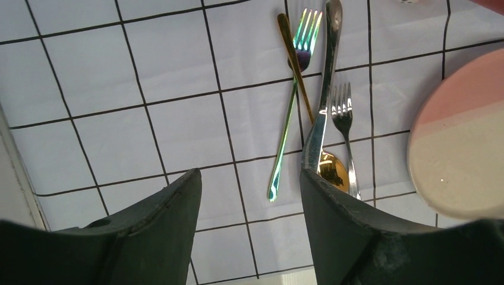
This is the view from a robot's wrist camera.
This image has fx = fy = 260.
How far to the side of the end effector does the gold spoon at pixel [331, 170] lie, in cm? 9.4 centimetres to the right
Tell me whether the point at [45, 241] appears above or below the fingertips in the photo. below
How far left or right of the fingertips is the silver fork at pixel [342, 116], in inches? 4.0 inches to the right
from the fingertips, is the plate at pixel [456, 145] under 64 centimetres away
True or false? true
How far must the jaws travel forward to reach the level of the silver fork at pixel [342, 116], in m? 0.125 metres
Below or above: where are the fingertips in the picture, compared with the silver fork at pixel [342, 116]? below
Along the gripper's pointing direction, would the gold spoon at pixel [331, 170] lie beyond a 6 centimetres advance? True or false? true
